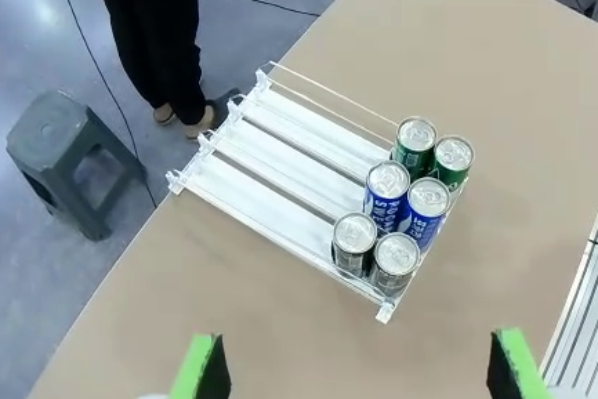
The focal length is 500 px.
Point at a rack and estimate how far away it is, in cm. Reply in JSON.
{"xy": [278, 149], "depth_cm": 75.7}
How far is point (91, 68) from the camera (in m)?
1.945
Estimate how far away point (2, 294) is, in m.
1.456
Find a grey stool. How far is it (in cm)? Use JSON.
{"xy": [69, 162], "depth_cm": 131.2}
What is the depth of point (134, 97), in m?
1.888
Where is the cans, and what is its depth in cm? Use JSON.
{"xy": [409, 203], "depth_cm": 57.5}
